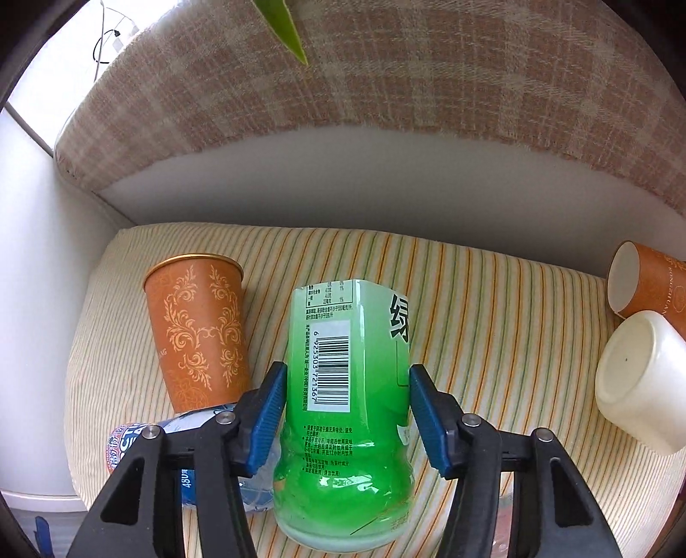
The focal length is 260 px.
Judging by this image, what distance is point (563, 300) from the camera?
0.411 ft

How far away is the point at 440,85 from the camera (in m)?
0.094

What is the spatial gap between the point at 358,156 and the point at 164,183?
0.740ft

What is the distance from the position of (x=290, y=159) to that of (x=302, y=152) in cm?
1.2

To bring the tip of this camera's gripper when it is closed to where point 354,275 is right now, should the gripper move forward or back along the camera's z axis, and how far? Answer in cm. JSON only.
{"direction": "forward", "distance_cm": 3.2}

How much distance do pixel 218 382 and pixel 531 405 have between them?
16.3cm

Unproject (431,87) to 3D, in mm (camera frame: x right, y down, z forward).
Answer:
(44, -107, 97)

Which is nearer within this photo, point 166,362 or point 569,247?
point 166,362

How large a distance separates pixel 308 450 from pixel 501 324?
12.1 centimetres

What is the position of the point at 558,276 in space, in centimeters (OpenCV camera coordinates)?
(14.0, -1.4, 13.1)

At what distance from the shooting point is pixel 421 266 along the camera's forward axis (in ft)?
0.505

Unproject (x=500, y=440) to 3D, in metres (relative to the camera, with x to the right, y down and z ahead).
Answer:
(0.047, 0.043, 0.061)

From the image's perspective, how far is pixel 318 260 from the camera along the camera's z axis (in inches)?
6.71

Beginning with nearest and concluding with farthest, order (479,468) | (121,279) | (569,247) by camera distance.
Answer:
(479,468) < (569,247) < (121,279)

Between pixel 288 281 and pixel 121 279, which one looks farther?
pixel 121 279

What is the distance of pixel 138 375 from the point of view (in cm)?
17.5

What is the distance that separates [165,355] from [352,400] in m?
0.092

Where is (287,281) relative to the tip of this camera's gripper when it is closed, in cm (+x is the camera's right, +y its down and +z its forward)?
(-3.8, -4.8, 4.1)

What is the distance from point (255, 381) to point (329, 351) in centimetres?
8.5

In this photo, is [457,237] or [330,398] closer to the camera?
[330,398]

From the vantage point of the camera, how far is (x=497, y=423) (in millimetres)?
114

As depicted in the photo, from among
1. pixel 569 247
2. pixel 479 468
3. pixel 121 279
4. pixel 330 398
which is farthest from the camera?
pixel 121 279

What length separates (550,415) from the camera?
0.106m

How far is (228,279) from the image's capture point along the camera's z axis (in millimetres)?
124

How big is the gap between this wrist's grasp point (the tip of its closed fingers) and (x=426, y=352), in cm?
4.5

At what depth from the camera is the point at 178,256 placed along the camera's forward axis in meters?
0.110

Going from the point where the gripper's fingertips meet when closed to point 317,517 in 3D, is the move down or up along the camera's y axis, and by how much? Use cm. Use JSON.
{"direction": "down", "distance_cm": 3.9}
